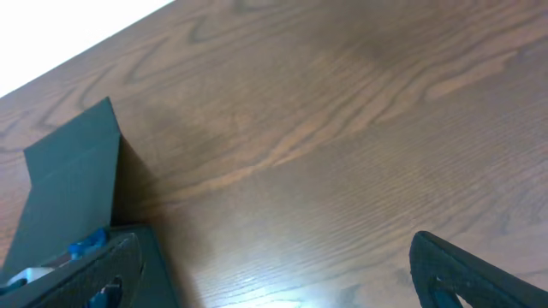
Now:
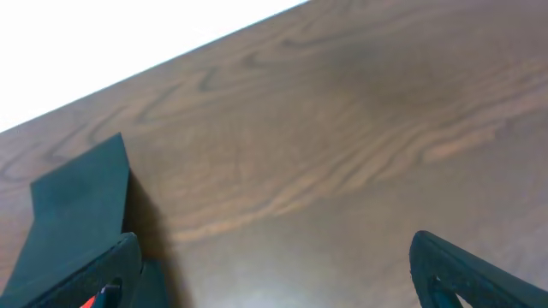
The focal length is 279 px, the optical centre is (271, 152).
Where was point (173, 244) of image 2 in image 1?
[172, 202]
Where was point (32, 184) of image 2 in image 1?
[25, 153]
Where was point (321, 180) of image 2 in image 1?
[321, 127]
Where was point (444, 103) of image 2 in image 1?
[450, 35]
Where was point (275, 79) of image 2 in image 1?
[267, 25]
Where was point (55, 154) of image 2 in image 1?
[46, 122]
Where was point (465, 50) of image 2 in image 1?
out of view
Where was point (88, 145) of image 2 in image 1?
[79, 111]
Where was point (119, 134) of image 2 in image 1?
[107, 99]
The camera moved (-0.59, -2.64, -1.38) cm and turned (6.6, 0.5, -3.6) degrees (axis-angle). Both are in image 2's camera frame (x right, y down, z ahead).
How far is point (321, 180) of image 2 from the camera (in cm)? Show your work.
Same point in image 1: (321, 127)
Lens distortion: small
With the camera's turn undone = (321, 127) rotated by (-6.6, -0.5, 3.6) degrees = (319, 162)
Shift in y = 162 - 180 = -18 px
Pixels from centre = 162 - 152 = 10 px
Depth = (focal length · move down - pixels from centre · move ahead) / shift = (279 · (-2.64) - 10 · (-1.38)) / (-18) = (-736.56 - (-13.8)) / (-18) = -722.76 / (-18) = 40.2 cm
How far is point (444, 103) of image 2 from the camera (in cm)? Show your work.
Same point in image 1: (450, 35)
Lens distortion: small
With the camera's turn undone = (450, 35) rotated by (-6.6, -0.5, 3.6) degrees = (446, 82)
Shift in y = 82 - 103 = -21 px
Pixels from centre = 82 - 152 = -70 px
Depth = (focal length · move down - pixels from centre · move ahead) / shift = (279 · (-2.64) - (-70) · (-1.38)) / (-21) = (-736.56 - 96.6) / (-21) = -833.16 / (-21) = 39.7 cm
